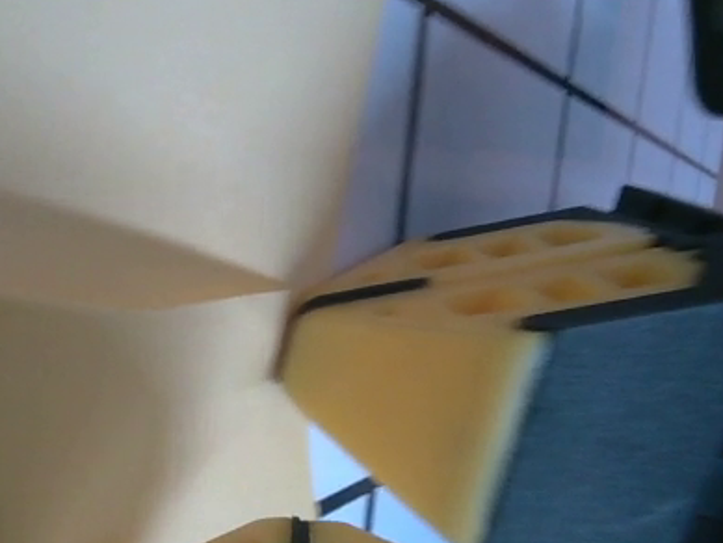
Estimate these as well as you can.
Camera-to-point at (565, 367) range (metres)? About 0.100 meters.
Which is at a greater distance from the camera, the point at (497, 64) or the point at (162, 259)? The point at (497, 64).
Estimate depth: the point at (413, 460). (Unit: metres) About 0.108 meters.
